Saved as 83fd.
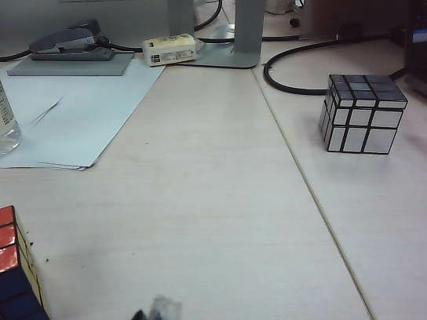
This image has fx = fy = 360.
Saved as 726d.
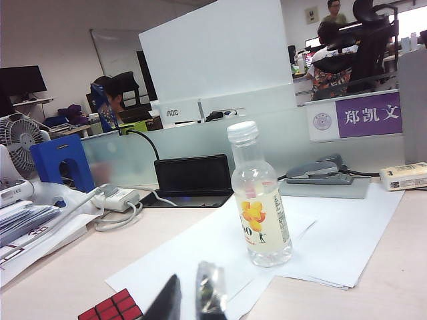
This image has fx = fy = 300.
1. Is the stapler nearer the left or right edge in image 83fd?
Left
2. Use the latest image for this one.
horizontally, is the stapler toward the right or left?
Right
